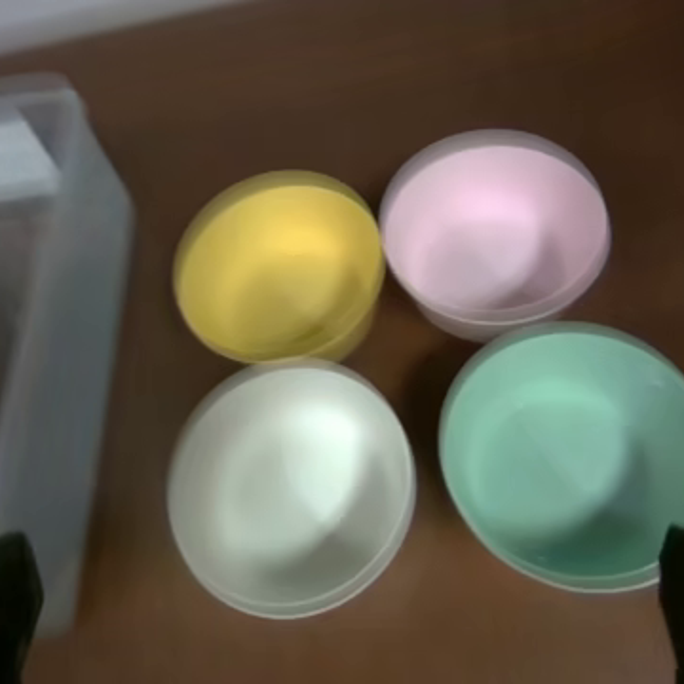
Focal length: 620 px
> From the camera's view, does the pink cup at (494, 209) sit to the right or to the left of the container at (291, 487)?
[A] right [B] left
A
> which way from the green cup at (582, 445) is the gripper in the image, left or right?
[A] left [B] right
A
> Assuming the green cup at (582, 445) stays put, should the pink cup at (494, 209) be carried down or up in the picture to reach it?
[A] up [B] down
B
